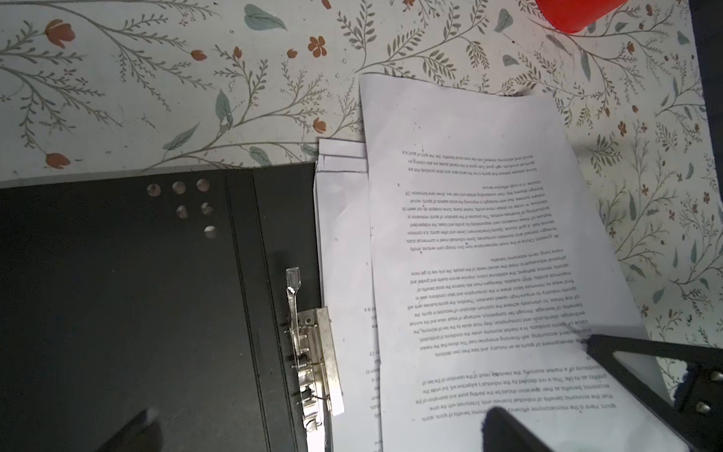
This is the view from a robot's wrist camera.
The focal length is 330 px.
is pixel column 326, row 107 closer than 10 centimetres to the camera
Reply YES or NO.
NO
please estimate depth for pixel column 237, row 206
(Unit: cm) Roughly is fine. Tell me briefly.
That's 22 centimetres.
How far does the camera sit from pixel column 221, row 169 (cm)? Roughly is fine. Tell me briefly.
I'd estimate 22 centimetres.
